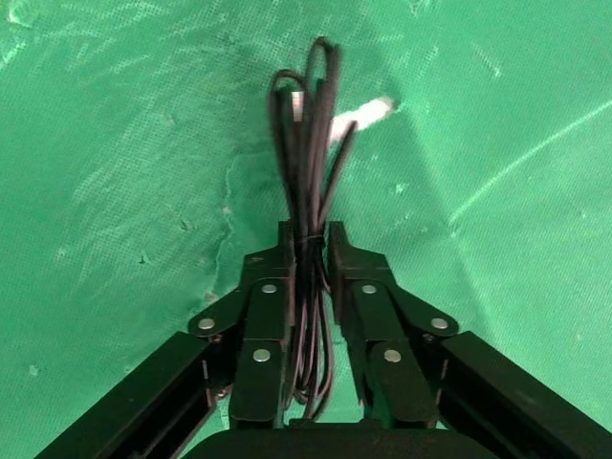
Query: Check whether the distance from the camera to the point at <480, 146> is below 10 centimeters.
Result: No
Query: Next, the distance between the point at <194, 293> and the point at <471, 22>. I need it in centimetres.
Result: 15.8 centimeters
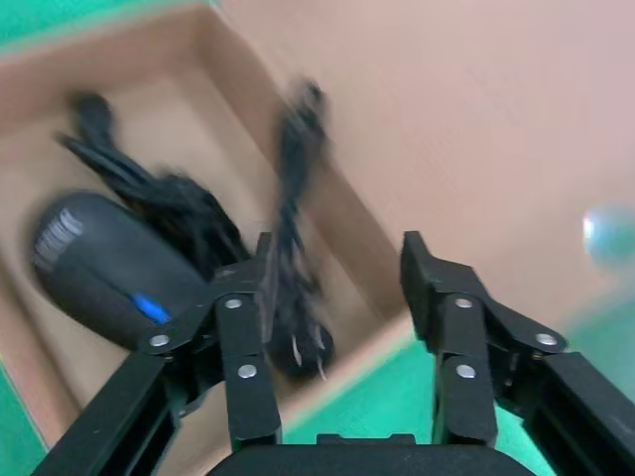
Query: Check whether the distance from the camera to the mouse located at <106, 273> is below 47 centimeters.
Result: Yes
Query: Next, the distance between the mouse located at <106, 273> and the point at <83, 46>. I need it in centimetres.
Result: 16.0 centimeters
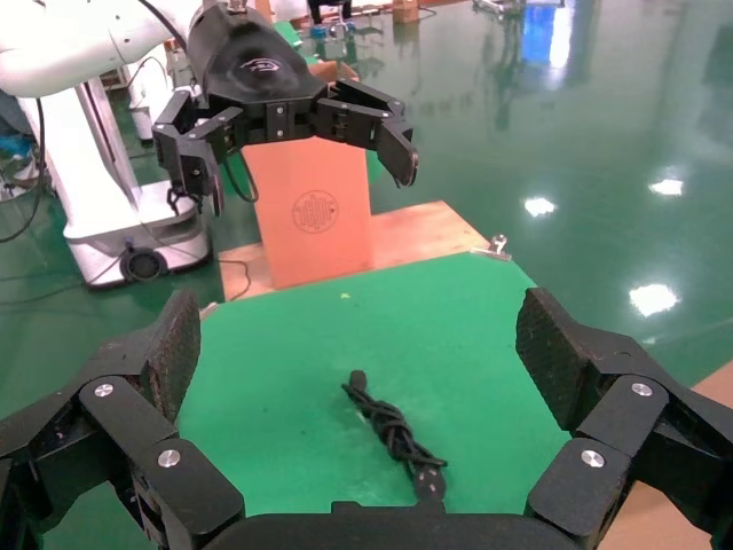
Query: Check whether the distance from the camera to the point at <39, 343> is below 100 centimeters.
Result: No
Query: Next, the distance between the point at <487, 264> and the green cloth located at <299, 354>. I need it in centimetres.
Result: 37.1 centimeters
